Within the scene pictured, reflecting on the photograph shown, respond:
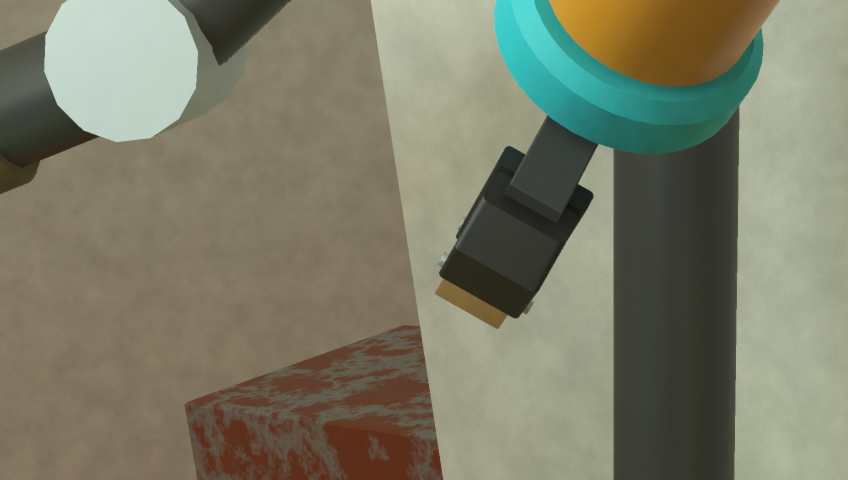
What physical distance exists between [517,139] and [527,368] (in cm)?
13.8

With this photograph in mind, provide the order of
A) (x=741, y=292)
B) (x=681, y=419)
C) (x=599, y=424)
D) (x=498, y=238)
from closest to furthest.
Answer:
(x=498, y=238)
(x=681, y=419)
(x=741, y=292)
(x=599, y=424)

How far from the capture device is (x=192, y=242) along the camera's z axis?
12.915ft

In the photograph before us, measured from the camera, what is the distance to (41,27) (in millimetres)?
3888

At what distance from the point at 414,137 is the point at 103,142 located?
285.8 centimetres

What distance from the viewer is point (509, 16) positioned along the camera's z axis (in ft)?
1.78

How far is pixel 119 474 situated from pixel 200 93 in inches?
133.60

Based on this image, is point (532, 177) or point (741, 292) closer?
point (532, 177)

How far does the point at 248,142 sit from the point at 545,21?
3.37 metres

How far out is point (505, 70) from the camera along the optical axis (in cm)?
107.5

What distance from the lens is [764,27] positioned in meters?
0.94

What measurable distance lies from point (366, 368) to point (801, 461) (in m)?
1.81

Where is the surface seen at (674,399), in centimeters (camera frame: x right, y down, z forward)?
(9.9, 6.3, 74.4)

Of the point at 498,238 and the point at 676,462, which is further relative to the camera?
the point at 676,462

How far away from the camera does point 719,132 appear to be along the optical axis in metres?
0.73

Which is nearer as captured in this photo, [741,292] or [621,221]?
[621,221]

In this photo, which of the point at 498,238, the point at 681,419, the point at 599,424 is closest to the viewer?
the point at 498,238

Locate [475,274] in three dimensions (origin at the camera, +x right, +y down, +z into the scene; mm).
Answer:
(15, 10, 545)

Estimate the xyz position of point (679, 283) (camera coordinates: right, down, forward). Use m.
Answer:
(0.099, 0.017, 0.734)

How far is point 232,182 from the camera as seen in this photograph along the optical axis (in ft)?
12.80

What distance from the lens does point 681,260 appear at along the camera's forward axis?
73.2 cm

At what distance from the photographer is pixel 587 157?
1.791ft

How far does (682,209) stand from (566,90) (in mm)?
207
